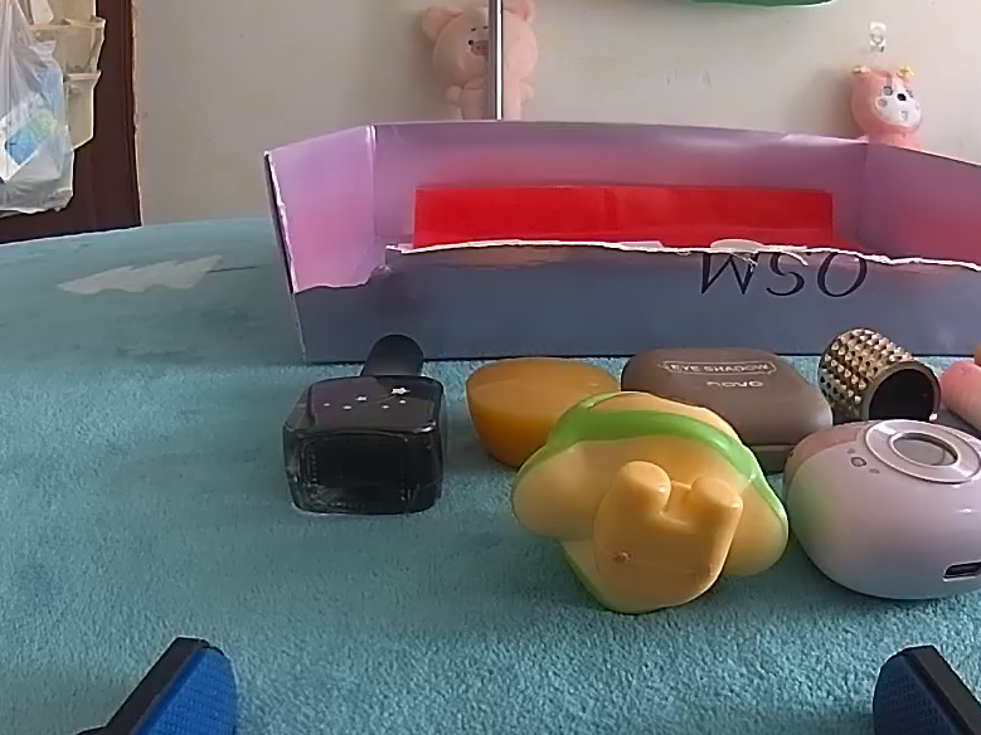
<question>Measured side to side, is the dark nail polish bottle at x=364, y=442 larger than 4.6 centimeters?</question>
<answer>no</answer>
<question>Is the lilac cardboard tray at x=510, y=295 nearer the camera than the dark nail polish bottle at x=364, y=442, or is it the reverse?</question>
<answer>the dark nail polish bottle</answer>
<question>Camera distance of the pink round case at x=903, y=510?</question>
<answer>approximately 12.8 centimeters</answer>
